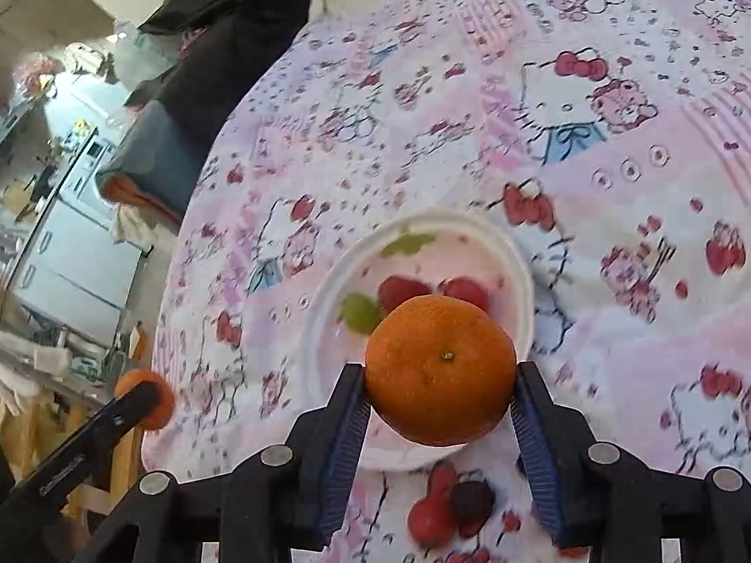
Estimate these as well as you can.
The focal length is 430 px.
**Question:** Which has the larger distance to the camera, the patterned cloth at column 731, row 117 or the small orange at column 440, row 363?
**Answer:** patterned cloth

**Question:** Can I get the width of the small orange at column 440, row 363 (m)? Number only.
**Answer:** 0.043

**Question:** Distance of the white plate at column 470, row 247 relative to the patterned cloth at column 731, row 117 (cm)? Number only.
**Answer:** 21.4

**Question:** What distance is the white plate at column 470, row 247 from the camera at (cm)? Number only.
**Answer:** 31.6

